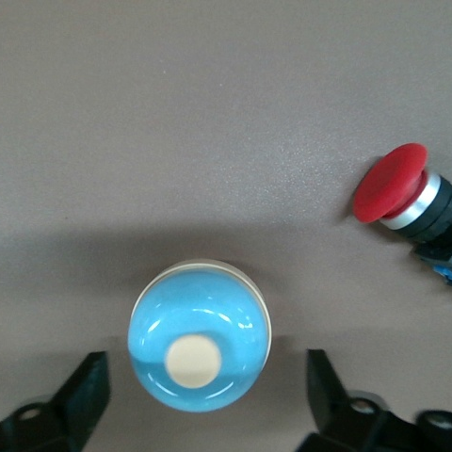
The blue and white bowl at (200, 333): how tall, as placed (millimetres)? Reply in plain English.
It stands 36 millimetres high.
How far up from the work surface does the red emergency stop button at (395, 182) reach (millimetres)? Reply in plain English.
Its top is 37 millimetres up.
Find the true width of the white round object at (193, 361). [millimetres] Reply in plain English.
Probably around 20 millimetres.
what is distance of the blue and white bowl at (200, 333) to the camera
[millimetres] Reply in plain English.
Close to 133 millimetres.
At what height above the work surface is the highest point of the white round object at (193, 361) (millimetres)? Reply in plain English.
Its top is 36 millimetres up.
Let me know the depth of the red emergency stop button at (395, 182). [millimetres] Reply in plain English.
133 millimetres, roughly.
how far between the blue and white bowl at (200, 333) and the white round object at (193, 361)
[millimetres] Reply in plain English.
Around 10 millimetres.
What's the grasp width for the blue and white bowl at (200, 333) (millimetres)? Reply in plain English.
Best guess: 56 millimetres.
